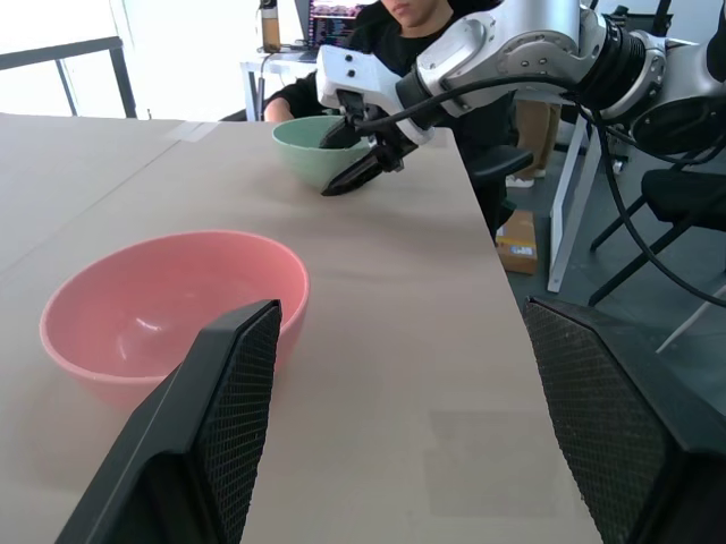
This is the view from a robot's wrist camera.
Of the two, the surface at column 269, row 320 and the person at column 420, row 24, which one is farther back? The person at column 420, row 24.
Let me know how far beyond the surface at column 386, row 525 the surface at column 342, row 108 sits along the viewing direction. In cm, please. About 18.5 cm.
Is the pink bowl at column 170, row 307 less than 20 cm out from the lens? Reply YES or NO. NO.
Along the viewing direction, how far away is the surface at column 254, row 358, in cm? About 8.3 cm.
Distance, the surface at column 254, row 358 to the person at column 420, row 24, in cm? About 97.5 cm.
